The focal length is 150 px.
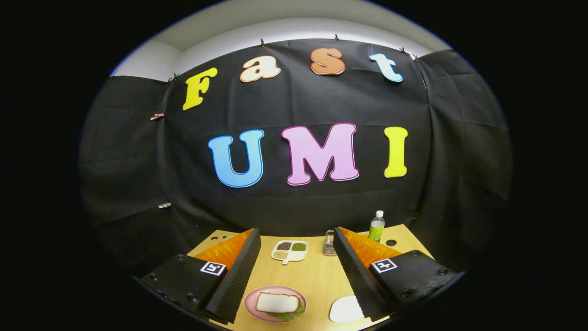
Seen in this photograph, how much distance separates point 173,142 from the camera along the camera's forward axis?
0.733m

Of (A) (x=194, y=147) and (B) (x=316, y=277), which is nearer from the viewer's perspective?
(B) (x=316, y=277)

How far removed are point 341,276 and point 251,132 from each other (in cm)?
81.5

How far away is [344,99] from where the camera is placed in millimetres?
626

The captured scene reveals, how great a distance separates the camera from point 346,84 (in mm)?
608

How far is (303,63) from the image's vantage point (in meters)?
0.598

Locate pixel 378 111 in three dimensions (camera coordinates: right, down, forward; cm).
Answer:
(40.1, -34.9, 62.3)

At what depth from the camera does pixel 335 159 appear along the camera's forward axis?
0.683 m

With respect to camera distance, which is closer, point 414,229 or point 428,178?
point 428,178

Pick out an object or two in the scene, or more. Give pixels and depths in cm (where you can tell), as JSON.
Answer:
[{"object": "white bread slice", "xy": [277, 302]}, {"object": "white tray", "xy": [347, 309]}, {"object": "leafy greens", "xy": [294, 314]}, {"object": "white cap", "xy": [380, 214], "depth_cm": 51.4}, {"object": "small metal toaster", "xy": [329, 242]}, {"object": "white compartment dish", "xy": [290, 251], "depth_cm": 58.3}]

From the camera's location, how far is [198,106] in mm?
680

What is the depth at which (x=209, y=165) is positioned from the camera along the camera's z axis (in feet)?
2.436

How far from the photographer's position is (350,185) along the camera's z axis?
0.703 m

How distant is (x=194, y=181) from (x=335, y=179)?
825 mm

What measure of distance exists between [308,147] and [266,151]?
7.93 inches

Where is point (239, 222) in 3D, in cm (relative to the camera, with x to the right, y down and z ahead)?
(-35.1, 34.7, 79.8)

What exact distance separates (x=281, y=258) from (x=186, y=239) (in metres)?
0.832
